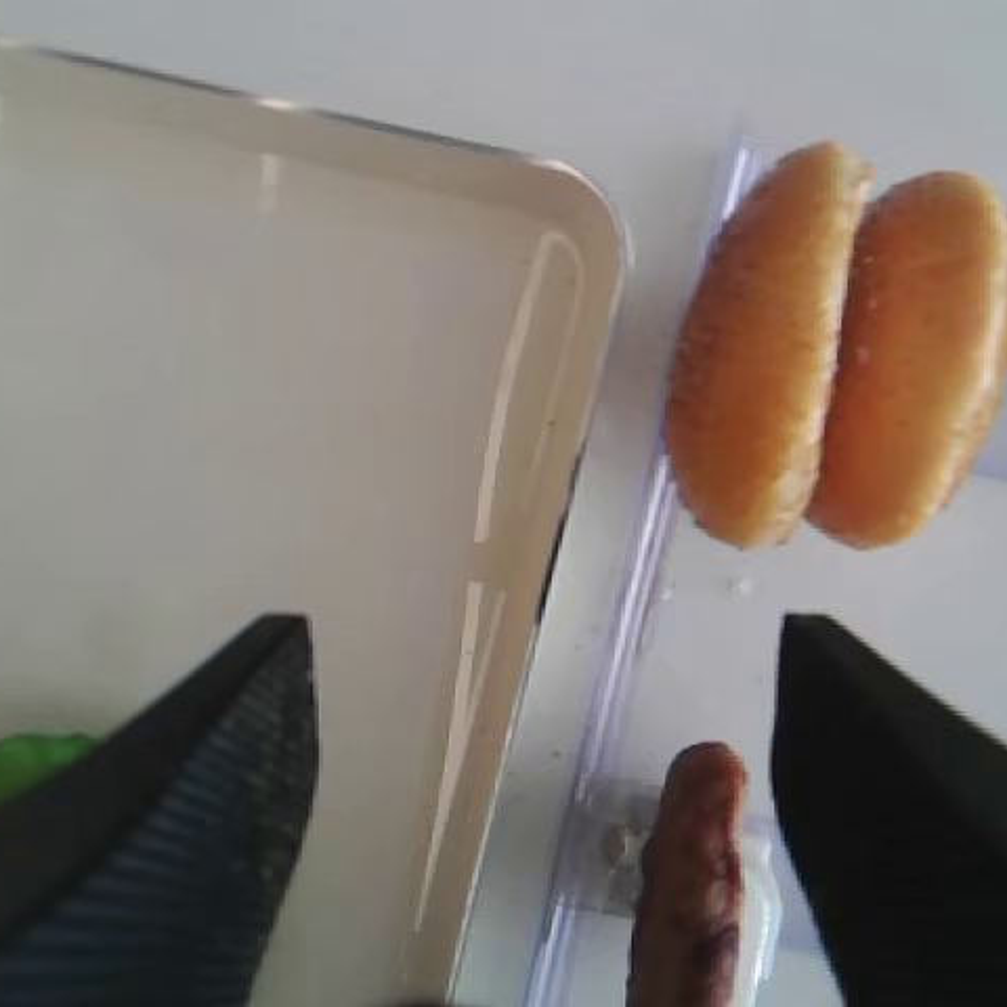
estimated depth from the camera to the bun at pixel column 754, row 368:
203 millimeters
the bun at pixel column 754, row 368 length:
84 millimeters
